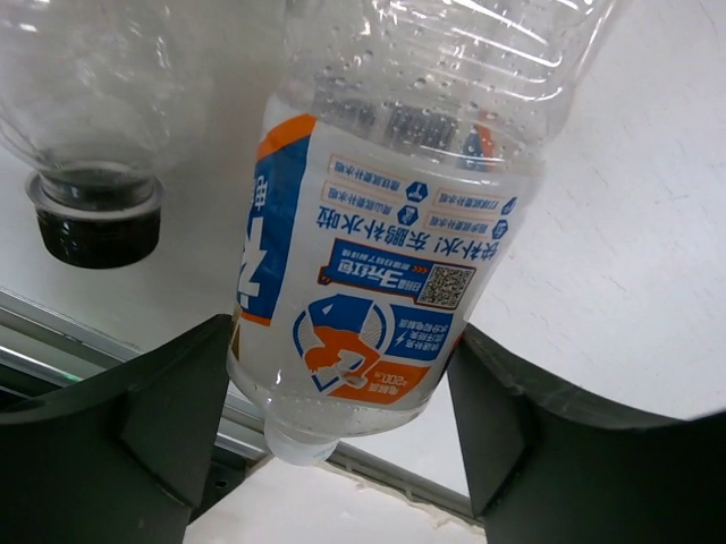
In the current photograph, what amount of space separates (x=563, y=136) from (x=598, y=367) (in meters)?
0.132

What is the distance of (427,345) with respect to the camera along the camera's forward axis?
0.115m

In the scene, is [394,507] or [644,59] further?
[394,507]

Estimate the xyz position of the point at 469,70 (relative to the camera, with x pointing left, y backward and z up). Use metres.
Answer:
(-0.033, -0.128, 0.060)

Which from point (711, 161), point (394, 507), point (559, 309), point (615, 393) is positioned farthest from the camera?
point (394, 507)

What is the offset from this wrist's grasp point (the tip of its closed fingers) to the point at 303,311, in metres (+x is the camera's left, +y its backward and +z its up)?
(0.007, 0.042, 0.008)

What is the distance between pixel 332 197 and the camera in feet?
0.311

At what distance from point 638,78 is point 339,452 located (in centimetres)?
21.8

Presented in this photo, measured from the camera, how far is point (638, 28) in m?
0.134

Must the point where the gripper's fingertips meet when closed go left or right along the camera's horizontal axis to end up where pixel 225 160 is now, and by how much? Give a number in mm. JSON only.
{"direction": "left", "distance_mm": 37}

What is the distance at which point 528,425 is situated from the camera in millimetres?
77

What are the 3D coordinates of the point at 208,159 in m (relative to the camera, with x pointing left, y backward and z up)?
(0.047, -0.143, 0.038)

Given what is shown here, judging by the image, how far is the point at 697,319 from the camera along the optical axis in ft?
0.699

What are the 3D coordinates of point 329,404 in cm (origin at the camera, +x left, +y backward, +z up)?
(0.7, -11.9, -3.4)

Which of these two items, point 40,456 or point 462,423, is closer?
point 40,456

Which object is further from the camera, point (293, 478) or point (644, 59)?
point (293, 478)

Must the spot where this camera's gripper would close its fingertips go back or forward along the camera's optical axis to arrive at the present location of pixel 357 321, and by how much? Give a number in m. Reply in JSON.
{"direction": "back", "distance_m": 0.042}

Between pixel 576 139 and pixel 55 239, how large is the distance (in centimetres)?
16.3

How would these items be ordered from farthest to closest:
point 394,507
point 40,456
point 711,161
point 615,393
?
point 394,507 > point 615,393 > point 711,161 > point 40,456

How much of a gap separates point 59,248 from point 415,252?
91 mm

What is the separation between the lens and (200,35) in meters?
0.123

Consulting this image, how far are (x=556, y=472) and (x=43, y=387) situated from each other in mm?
210

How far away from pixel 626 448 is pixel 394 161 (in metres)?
0.064

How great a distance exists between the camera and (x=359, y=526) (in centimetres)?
29.0

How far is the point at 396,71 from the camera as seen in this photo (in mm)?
120

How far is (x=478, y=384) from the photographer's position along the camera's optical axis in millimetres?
108

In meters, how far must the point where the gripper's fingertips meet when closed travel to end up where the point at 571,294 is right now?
0.111
